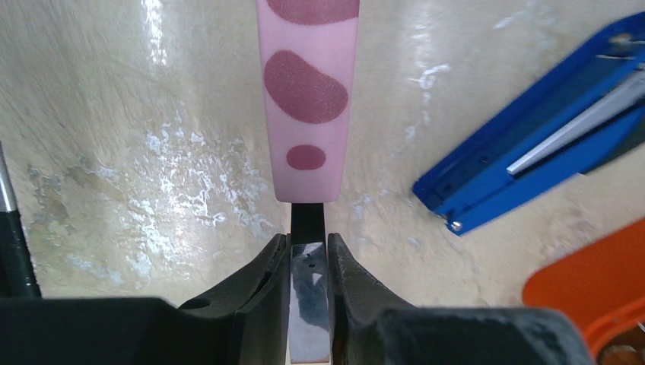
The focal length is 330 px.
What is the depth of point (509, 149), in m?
0.174
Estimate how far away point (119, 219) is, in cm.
19.3
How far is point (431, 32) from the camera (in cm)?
17.7
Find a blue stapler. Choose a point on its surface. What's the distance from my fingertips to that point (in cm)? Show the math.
Where the fingertips would meet: at (310, 241), depth ≈ 14.8 cm
Blue stapler: at (572, 125), depth ≈ 17.9 cm
Ahead = object depth − fingertip depth = 17.9 − 14.8 = 3.1 cm
Right of the fingertips ≈ 14.3 cm
Down from the fingertips ≈ -5.8 cm
Distance = √(ahead² + right² + down²) = √(3.1² + 14.3² + (-5.8)²) = 15.7 cm
